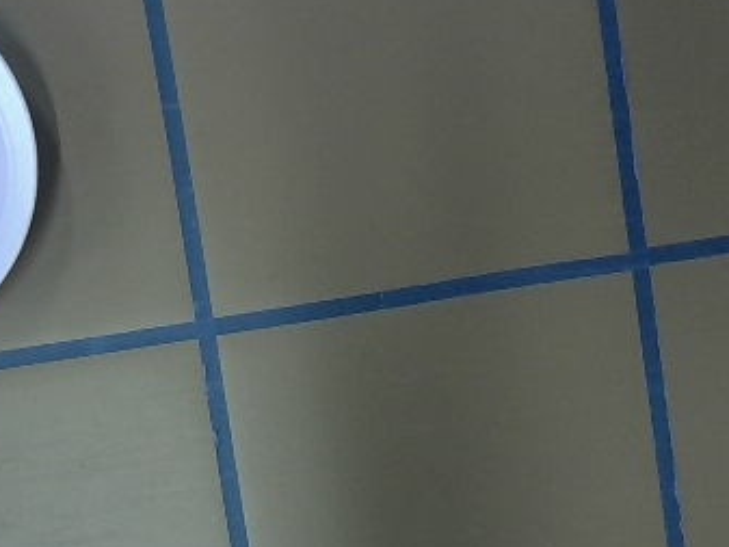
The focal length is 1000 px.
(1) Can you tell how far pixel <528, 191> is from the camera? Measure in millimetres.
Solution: 558 millimetres
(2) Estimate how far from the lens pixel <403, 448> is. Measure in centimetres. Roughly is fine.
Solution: 55 centimetres
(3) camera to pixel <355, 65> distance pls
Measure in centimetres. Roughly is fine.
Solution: 55 centimetres
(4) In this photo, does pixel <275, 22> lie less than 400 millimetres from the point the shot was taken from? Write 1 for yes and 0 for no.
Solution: 0
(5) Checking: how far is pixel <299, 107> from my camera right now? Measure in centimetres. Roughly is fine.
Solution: 55 centimetres
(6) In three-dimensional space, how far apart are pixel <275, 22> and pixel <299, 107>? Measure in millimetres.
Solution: 47 millimetres
